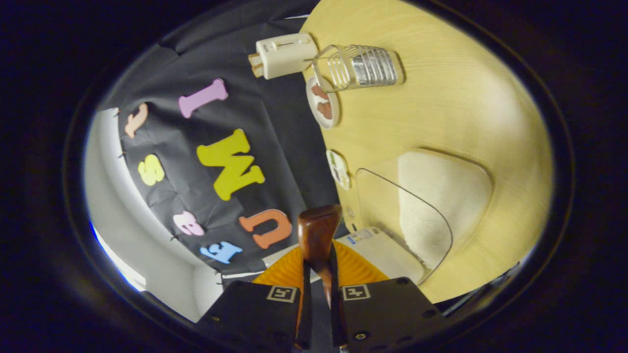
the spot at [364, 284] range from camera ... 0.060 m.
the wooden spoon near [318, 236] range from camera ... 0.094 m.
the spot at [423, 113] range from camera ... 0.181 m.
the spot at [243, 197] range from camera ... 0.858 m.
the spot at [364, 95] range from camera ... 0.297 m.
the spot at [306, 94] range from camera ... 0.756 m.
